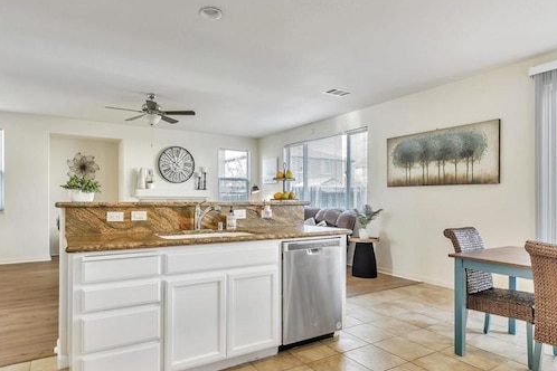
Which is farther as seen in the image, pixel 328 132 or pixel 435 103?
pixel 328 132

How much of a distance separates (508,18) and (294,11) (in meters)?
1.78

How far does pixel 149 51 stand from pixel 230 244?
7.65 ft

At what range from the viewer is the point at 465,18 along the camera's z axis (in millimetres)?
2991

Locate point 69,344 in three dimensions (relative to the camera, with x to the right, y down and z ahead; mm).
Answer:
(-1284, 980, 1934)

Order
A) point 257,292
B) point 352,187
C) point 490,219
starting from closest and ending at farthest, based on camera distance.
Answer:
point 257,292 → point 490,219 → point 352,187

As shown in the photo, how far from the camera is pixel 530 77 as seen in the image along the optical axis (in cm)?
393

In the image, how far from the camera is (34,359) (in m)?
2.28

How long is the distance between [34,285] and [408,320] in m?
4.61

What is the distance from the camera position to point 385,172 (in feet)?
18.0

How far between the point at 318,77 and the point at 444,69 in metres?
1.43

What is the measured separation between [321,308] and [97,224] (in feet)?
6.08

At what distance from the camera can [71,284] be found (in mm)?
1799

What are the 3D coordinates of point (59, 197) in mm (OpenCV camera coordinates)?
(-4709, 254, 6866)

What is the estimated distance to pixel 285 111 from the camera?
6.03m

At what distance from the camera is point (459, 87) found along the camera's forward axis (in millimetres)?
4566

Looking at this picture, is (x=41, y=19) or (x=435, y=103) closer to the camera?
(x=41, y=19)

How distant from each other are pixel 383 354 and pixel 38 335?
112 inches

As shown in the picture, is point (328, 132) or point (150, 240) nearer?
point (150, 240)

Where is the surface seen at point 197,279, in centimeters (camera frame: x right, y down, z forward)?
(-53, 61, 212)

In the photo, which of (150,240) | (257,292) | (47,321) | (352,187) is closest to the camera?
(150,240)

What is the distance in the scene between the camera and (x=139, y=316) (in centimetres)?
189

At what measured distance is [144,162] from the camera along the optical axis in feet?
23.2
